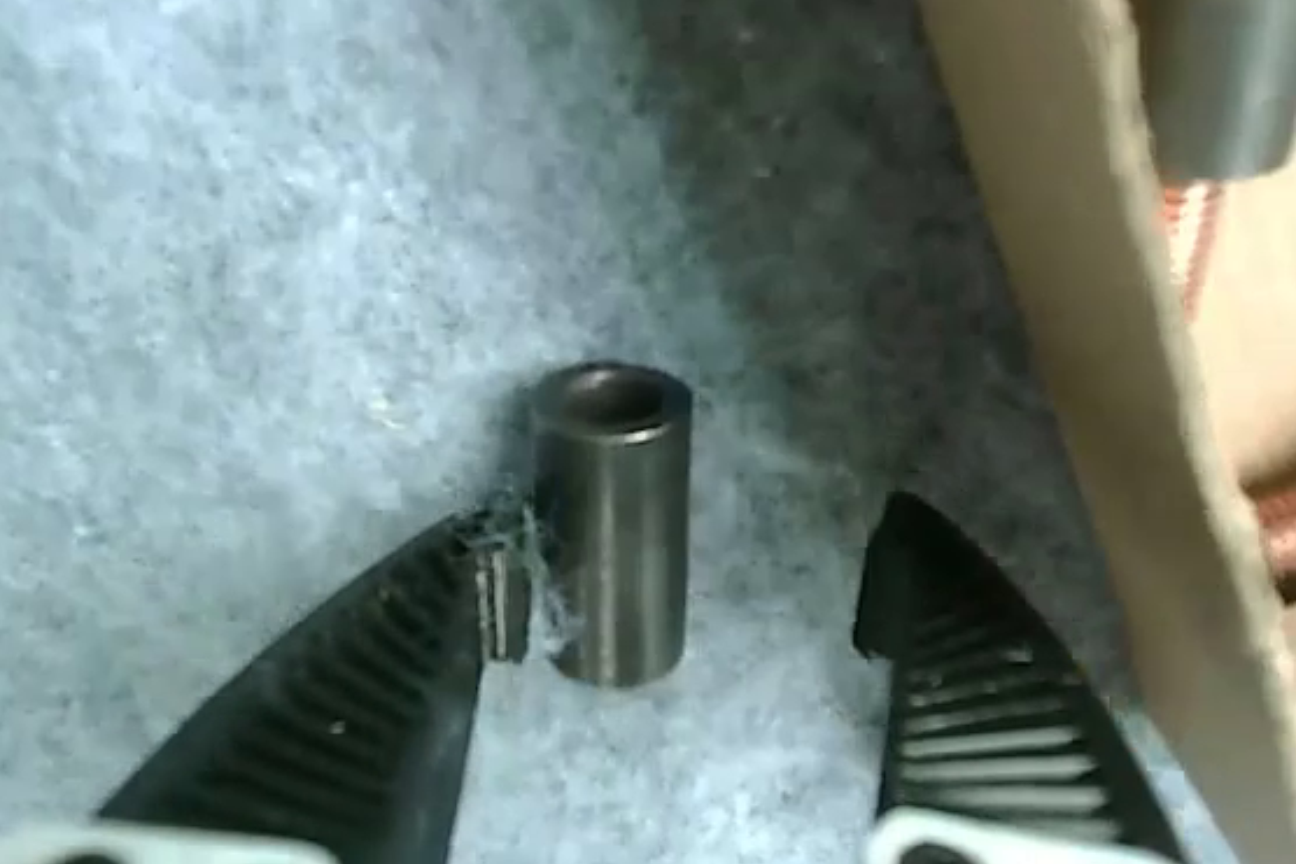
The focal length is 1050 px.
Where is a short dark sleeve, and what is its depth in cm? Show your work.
Pixel: (609, 553)
Endpoints: (613, 364), (613, 685)
Apparent span = 685 − 364 = 321 px
True span ≈ 3.6 cm
Depth = focal length × true span ÷ apparent span = 1050 × 3.6 ÷ 321 = 11.8 cm
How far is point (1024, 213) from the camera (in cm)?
9.4
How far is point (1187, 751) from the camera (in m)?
0.12
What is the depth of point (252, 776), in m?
0.08
